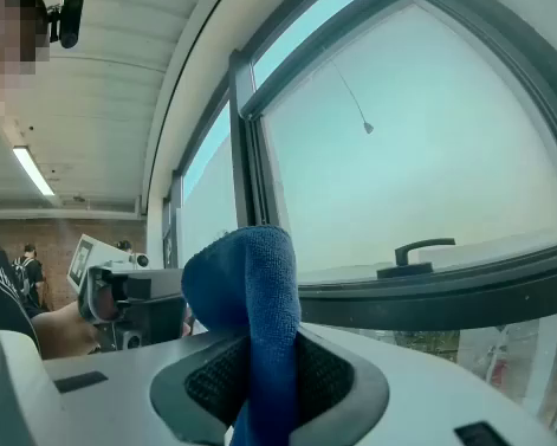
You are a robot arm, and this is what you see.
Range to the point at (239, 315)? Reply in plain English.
Depth: 9.6 cm.
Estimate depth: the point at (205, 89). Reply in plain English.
Somewhere near 120.4 cm.
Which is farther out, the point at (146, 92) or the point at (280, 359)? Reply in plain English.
The point at (146, 92).
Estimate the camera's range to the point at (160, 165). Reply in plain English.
It's about 200.2 cm away.
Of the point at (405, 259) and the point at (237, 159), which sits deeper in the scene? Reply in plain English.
The point at (237, 159).
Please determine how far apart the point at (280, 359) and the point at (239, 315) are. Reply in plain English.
Close to 3.5 cm.
